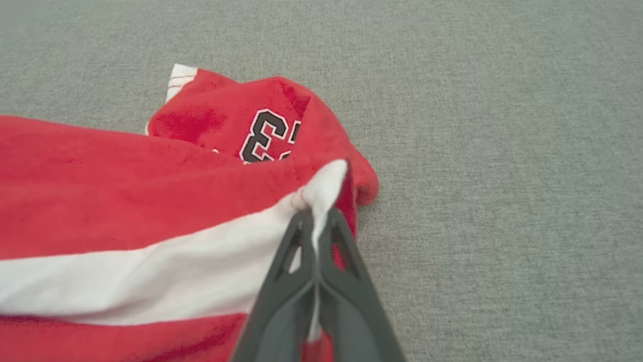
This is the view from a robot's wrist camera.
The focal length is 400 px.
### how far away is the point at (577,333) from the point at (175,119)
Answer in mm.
193

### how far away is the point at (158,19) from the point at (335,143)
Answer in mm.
207

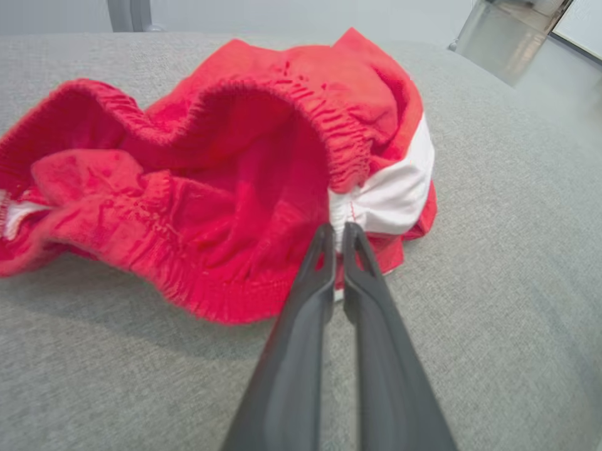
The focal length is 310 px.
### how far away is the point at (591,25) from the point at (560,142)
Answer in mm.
4021

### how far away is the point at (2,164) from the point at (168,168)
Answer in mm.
64

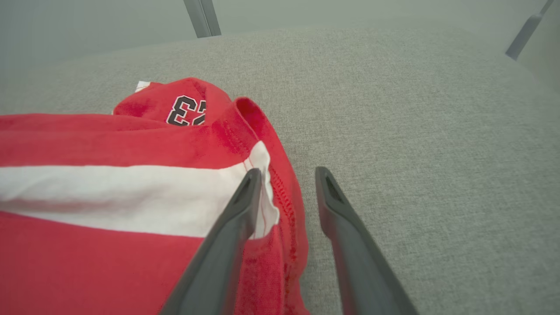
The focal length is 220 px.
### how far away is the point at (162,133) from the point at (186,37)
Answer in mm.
584

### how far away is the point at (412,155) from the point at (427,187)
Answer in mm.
27

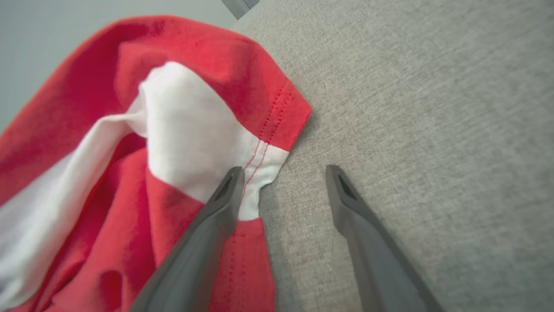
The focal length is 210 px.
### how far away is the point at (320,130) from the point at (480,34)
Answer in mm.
74

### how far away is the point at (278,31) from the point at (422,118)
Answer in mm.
134

